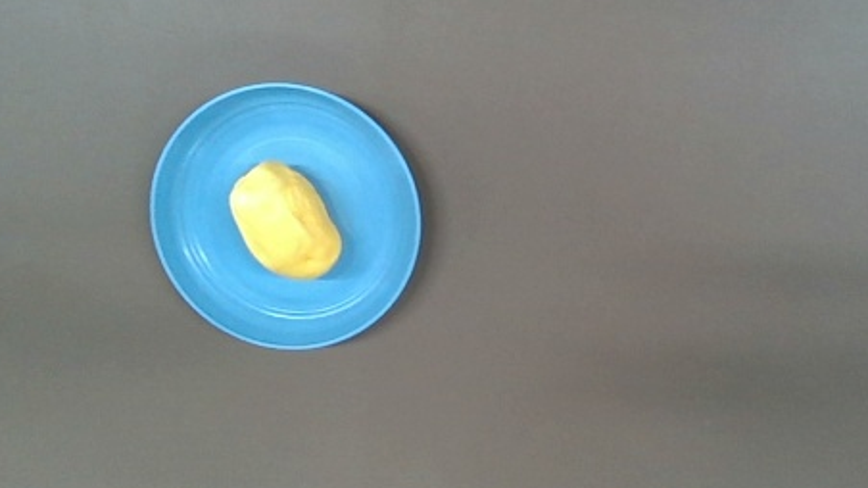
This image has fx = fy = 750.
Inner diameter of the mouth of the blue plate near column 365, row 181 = 18.7 centimetres
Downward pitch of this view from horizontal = 77 degrees
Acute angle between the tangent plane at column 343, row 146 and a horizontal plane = 8 degrees
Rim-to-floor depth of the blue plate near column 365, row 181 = 1.7 centimetres
